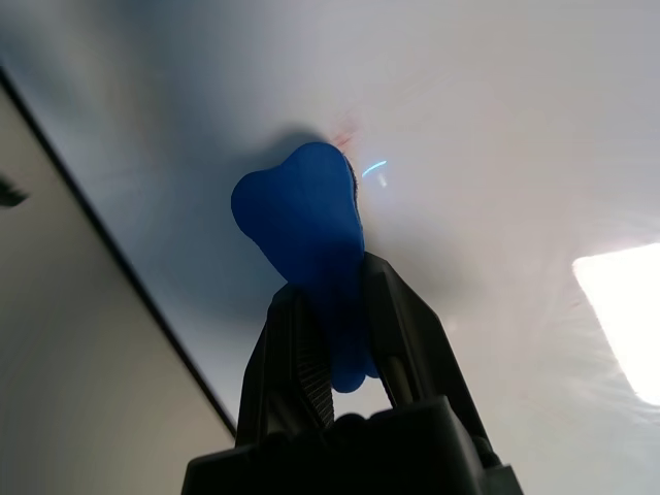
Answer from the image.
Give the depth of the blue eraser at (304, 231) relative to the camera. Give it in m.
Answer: ~0.124 m
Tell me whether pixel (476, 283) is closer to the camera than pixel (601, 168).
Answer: no
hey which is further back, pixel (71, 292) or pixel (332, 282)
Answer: pixel (71, 292)
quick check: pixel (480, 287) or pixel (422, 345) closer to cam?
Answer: pixel (422, 345)
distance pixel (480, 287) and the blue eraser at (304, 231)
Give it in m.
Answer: ~0.069 m
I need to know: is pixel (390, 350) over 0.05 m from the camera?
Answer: yes
